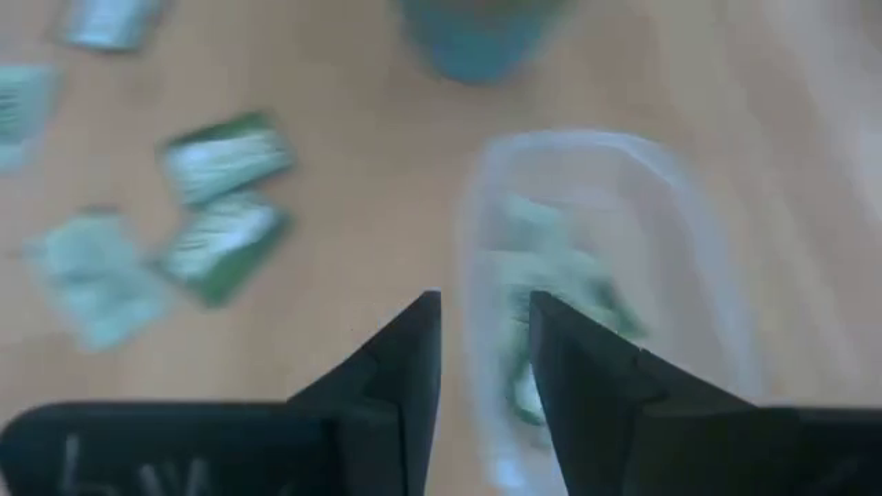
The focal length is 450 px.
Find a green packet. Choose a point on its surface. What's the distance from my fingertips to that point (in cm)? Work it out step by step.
Where the fingertips would meet: at (485, 323), depth: about 10.9 cm
Green packet: at (230, 153), depth: about 21.5 cm
Ahead = object depth - fingertip depth = 21.5 - 10.9 = 10.6 cm
Right of the fingertips: about -11.2 cm
Down from the fingertips: about -6.4 cm
Distance = sqrt(ahead^2 + right^2 + down^2) = sqrt(10.6^2 + (-11.2)^2 + (-6.4)^2) = 16.7 cm
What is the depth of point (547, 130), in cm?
24.1
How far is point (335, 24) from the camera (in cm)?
25.1
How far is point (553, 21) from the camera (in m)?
0.197
